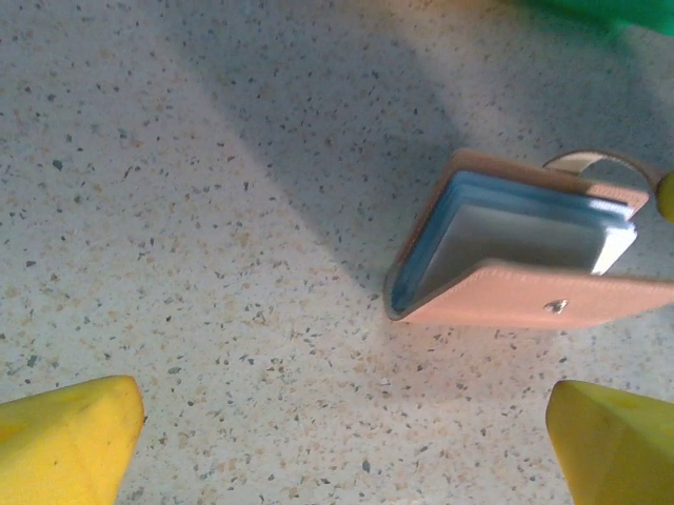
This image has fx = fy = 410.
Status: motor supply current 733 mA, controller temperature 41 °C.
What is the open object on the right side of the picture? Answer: A small wallet or card holder
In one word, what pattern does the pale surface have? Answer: Speckled
The counter at x=191, y=210 and the shiny metal stud at x=557, y=305: distance? Answer: 15.4 centimeters
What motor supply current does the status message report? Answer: The reported motor supply current is 733 mA.
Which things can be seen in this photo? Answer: An open pink wallet with a strap, a speckled surface, yellow gripper fingertips and a blurry green object are in view.
Camera-to-shiny metal stud at x=557, y=305 range? Answer: 16.0 centimeters
Estimate how far from the lens the card holder at x=506, y=300 is. Answer: 15.7 centimeters
Range to the spot at pixel x=522, y=381? Answer: 21.0 centimeters
